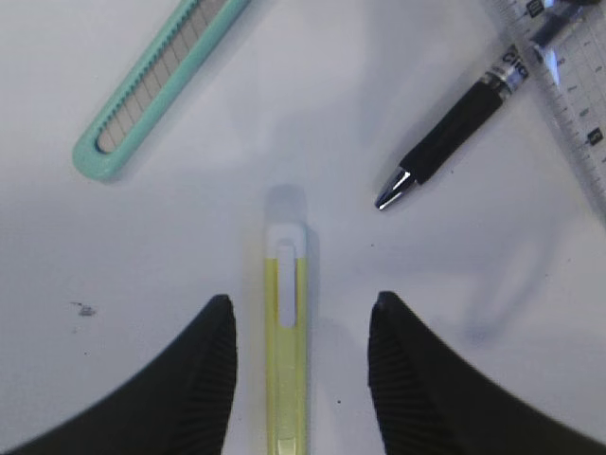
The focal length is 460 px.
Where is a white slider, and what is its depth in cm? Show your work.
Position in the image: (287, 294)
Opposite edges: (280, 324), (288, 224)
Apparent span = sqrt((288 - 280)^2 + (324 - 224)^2) = 100 px
Physical span ≈ 3.6 cm
Depth = focal length * physical span / apparent span = 460 * 3.6 / 100 = 16.6 cm
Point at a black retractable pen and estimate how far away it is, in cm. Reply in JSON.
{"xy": [451, 137], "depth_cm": 15.9}
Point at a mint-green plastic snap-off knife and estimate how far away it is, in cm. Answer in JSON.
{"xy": [156, 81], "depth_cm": 15.2}
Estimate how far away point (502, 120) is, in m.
0.17
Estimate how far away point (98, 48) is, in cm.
15.6
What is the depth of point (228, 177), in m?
0.17
